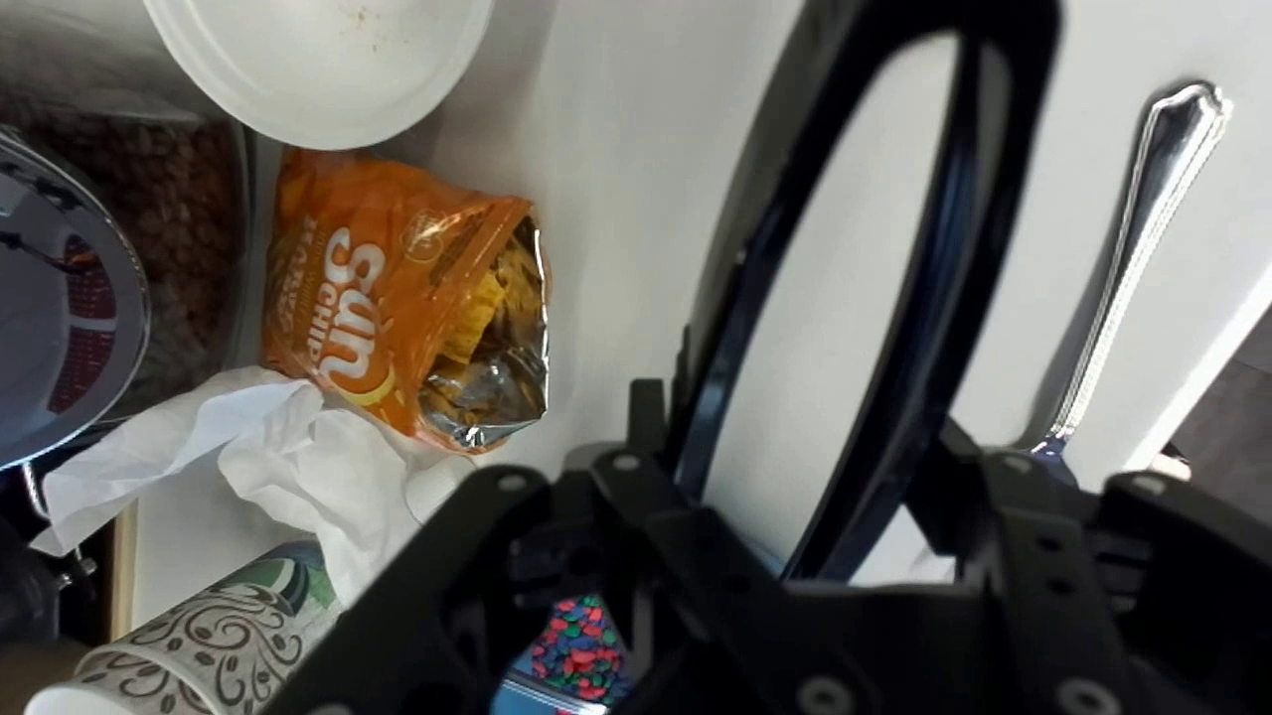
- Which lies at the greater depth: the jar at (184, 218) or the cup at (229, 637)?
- the cup
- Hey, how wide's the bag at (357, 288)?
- 12.3 centimetres
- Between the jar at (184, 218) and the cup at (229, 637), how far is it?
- 19.2 centimetres
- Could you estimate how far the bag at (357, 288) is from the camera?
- 27.0 centimetres
